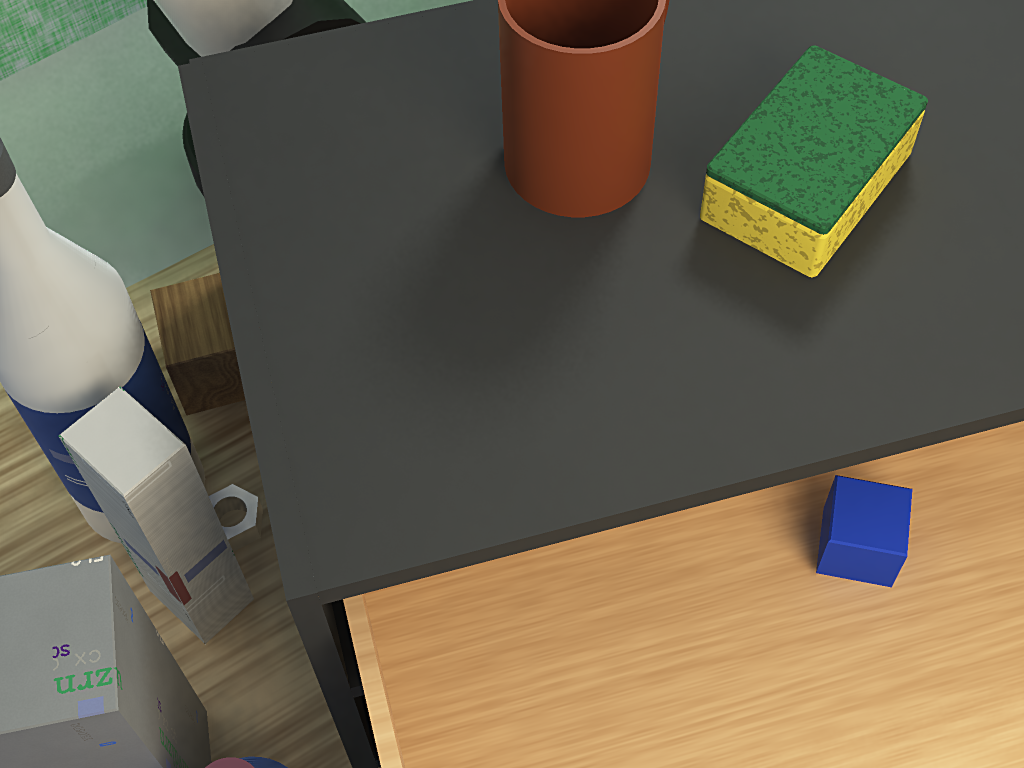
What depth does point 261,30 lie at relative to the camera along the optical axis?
828mm

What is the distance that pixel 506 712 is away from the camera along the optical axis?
631mm

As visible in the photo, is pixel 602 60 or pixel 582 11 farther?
pixel 582 11

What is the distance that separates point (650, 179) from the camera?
66.2cm

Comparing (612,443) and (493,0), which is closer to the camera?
(612,443)

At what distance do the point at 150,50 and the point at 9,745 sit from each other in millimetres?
630

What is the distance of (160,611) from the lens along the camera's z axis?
2.612ft

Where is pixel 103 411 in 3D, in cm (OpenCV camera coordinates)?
(-19.5, 1.3, 65.8)

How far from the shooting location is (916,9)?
28.38 inches

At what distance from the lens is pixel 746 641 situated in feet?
2.121

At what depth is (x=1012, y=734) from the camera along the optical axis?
620 mm

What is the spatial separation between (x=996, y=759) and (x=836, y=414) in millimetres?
174

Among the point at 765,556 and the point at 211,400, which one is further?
the point at 211,400

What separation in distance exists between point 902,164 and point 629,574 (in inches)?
9.35

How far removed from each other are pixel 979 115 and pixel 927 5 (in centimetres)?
8.0

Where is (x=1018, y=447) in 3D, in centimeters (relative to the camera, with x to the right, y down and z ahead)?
(25.7, 3.2, 69.9)

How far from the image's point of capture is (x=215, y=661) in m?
0.779
